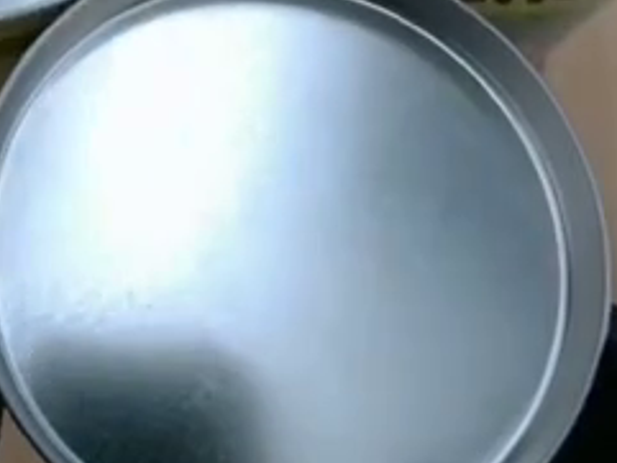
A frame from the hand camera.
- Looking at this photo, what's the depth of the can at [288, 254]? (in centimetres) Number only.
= 8.7
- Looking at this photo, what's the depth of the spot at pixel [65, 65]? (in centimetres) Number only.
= 8.8
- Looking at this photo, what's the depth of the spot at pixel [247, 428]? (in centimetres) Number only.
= 8.1
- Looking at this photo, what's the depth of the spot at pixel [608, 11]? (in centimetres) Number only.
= 23.9
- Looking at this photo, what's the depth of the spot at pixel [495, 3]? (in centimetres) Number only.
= 14.3
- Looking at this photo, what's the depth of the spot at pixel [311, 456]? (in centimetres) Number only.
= 8.2
